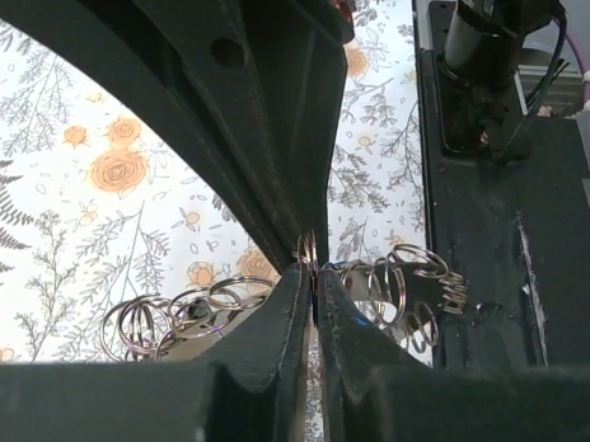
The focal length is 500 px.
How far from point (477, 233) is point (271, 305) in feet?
0.916

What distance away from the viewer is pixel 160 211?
1.207ft

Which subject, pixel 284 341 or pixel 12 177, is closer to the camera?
pixel 284 341

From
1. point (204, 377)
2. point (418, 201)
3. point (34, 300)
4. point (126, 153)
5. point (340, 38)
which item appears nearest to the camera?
point (204, 377)

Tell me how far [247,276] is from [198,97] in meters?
0.206

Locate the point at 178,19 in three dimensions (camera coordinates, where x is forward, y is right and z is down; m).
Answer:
(0.118, -0.027, -0.047)

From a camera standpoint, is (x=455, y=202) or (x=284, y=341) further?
(x=455, y=202)

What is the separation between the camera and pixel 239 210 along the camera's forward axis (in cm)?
16.0

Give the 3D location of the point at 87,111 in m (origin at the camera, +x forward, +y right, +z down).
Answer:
(0.425, -0.174, -0.092)

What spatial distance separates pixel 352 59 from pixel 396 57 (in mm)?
40

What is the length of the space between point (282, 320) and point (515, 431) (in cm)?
7.2

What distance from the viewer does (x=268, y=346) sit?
0.284 feet

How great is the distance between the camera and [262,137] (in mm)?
141

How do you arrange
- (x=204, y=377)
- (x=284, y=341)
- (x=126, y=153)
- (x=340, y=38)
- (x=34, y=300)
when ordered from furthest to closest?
(x=126, y=153)
(x=34, y=300)
(x=340, y=38)
(x=284, y=341)
(x=204, y=377)

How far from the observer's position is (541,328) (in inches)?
12.24

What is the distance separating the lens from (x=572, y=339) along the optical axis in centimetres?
30.6

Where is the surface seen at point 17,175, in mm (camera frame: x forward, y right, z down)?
(389, -213, -35)

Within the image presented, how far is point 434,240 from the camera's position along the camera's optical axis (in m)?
0.349

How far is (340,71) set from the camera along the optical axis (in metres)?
0.168

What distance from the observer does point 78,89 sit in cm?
43.9

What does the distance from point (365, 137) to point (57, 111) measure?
259 millimetres

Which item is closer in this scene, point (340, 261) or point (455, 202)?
point (340, 261)

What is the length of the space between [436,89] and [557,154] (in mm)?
114
